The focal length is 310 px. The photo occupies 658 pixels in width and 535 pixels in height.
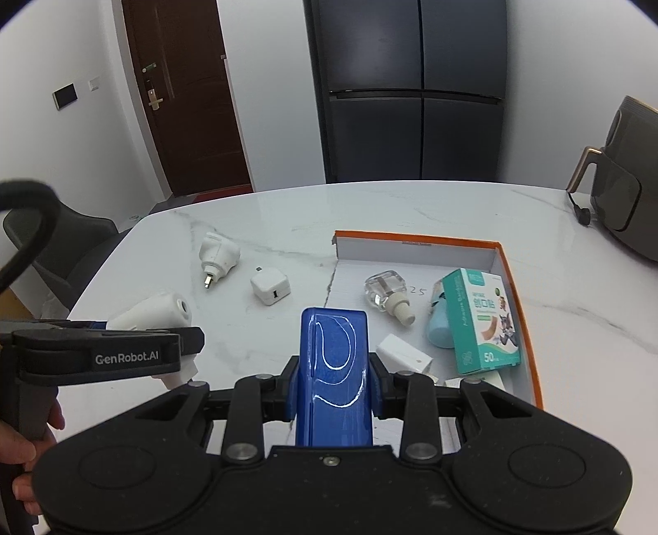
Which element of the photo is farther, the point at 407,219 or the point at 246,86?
the point at 246,86

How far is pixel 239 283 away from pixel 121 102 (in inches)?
90.24

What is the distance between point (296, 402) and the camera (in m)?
0.11

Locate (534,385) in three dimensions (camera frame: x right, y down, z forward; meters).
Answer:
(0.189, 0.104, 0.221)

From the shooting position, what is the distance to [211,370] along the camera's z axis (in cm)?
32.1

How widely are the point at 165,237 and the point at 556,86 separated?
1337 millimetres

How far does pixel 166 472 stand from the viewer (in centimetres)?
4.3

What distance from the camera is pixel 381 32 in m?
0.97

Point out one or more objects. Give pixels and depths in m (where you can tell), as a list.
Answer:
- light blue bottle [439, 325]: 0.293 m
- clear glass bottle [387, 294]
- orange-rimmed white box [416, 241]: 0.397 m
- blue case [334, 371]: 0.116 m
- small white block [404, 352]: 0.270 m
- teal bandage carton [484, 321]: 0.257 m

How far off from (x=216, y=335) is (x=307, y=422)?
0.29 m

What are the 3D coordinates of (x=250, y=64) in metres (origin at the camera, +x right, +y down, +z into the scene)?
(-0.321, -0.839, 1.037)

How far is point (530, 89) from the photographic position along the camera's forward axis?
0.93 meters

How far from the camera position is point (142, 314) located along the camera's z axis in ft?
0.57

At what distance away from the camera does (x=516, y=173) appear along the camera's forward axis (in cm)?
122.1

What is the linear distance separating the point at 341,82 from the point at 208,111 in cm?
130.6

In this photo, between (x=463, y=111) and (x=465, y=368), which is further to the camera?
(x=463, y=111)

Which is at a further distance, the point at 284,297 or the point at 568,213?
the point at 568,213

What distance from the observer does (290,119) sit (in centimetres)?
120.3
